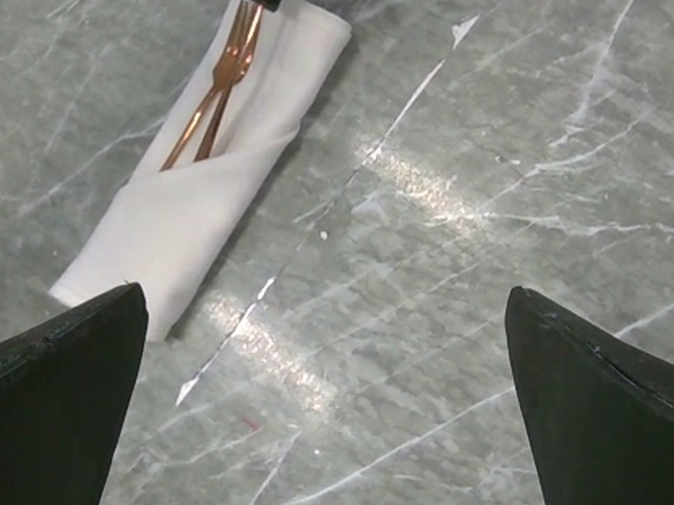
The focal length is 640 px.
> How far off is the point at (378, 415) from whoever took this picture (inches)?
15.6 inches.
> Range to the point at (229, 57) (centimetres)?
43.7 centimetres.
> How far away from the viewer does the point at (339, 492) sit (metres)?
0.397 metres.
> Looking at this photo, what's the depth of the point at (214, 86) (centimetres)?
43.7 centimetres.
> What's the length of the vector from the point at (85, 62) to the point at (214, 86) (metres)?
0.127 metres.
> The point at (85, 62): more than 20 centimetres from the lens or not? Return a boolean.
True
